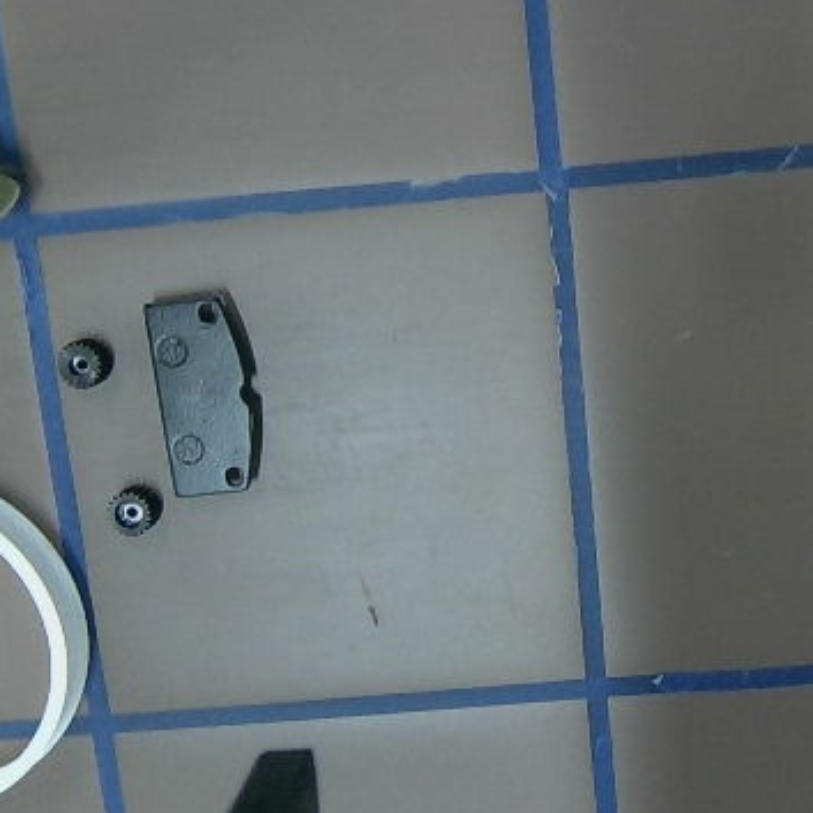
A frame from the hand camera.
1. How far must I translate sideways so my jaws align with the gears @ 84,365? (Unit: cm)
Left by 22.6 centimetres.
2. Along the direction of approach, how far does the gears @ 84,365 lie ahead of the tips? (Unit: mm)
Approximately 326 millimetres.
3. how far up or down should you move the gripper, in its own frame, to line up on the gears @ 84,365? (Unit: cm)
Up by 2.9 centimetres.
